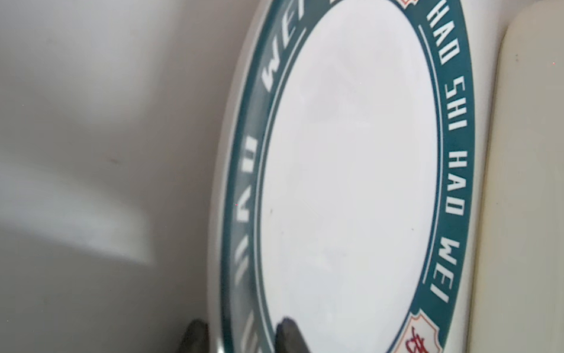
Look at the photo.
**Question:** Find the distance between point (x=244, y=314) and the camera. Give it in mm. Leave out the unit.
**Answer:** 87

**Question:** Find the distance between point (x=74, y=55) and the camera. Give it in mm. Leave out the unit.
**Answer:** 64

**Question:** Find the distance between point (x=327, y=302) and the camera. Give it in mm. Leave out the unit.
**Answer:** 140

**Question:** Find the distance between point (x=163, y=102) and the camera. Give it in mm. Leave out the unit.
**Answer:** 80

